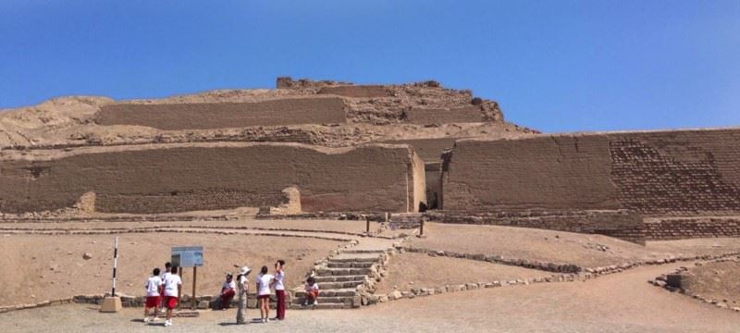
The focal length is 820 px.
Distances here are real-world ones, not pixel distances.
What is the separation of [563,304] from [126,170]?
65.1ft

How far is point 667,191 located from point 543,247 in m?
8.47

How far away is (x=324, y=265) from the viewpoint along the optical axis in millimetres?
15867

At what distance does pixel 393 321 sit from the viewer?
1165cm

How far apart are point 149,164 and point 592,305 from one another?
63.9ft

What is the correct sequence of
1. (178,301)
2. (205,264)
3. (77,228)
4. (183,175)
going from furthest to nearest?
(183,175), (77,228), (205,264), (178,301)

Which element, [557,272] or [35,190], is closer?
[557,272]

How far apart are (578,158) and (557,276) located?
11.1 metres

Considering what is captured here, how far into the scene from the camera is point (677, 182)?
26516mm

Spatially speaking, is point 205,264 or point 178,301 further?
point 205,264

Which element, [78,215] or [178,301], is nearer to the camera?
[178,301]

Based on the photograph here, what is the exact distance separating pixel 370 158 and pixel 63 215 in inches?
416

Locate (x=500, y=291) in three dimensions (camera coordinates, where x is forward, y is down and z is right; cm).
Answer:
(1472, 224, 234)

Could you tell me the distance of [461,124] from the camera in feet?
127

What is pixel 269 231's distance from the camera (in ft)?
71.3

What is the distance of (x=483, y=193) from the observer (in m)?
26.8

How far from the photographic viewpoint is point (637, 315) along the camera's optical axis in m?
12.9

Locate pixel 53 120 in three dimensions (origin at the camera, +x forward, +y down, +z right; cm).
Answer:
(4416, -246, -1701)

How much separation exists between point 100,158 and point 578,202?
1676 cm

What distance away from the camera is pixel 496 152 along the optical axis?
27219 millimetres

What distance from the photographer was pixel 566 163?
26.8 m

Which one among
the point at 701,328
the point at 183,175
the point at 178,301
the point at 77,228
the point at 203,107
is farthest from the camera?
the point at 203,107

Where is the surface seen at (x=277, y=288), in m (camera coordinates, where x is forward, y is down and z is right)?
(12.52, 1.85, -1.40)
